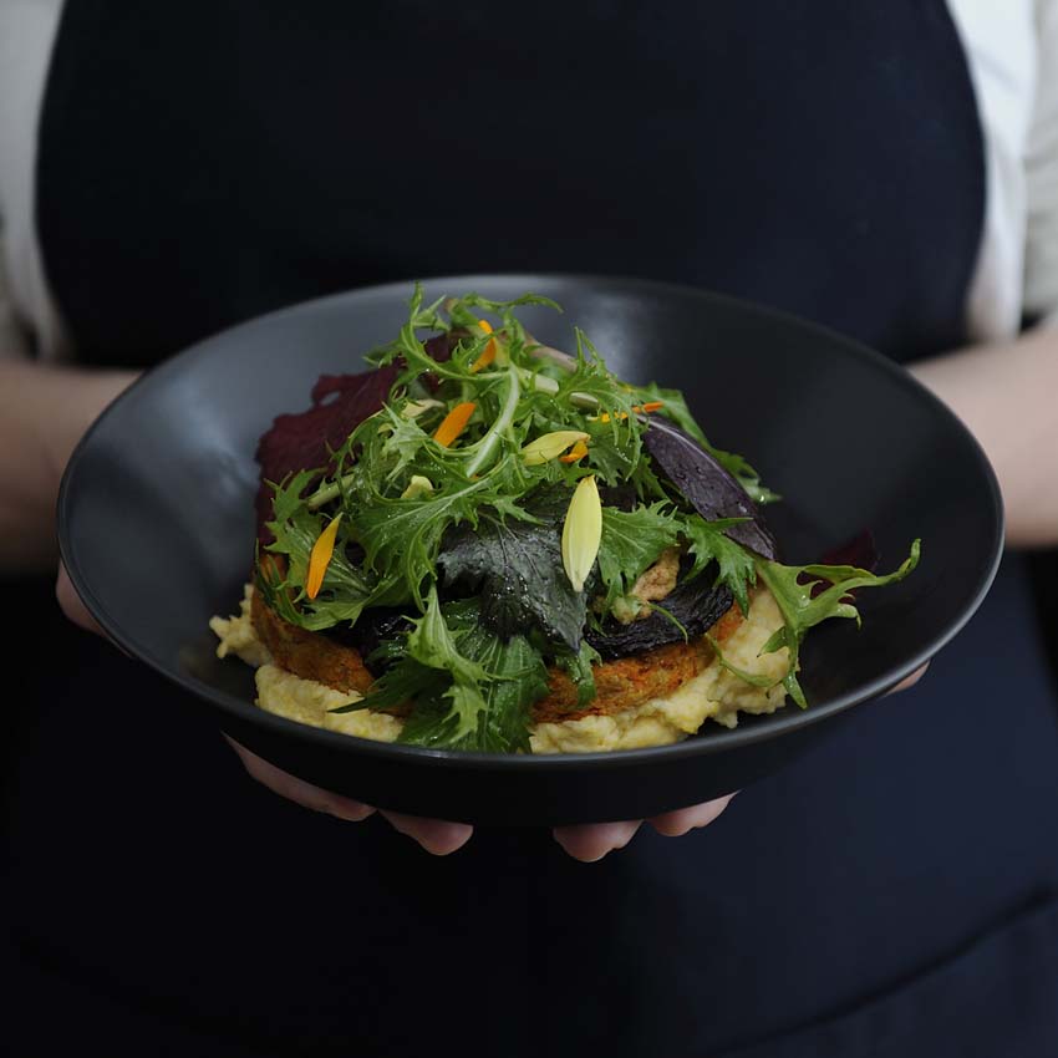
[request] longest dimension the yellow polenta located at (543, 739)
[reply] 13.4 centimeters.
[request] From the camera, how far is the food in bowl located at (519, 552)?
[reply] 41.7 centimeters.
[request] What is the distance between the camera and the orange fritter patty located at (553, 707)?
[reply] 41.8 centimeters.
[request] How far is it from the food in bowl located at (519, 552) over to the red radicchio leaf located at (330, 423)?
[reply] 8.2 centimeters.
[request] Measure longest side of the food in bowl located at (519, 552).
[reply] 15.3 centimeters.
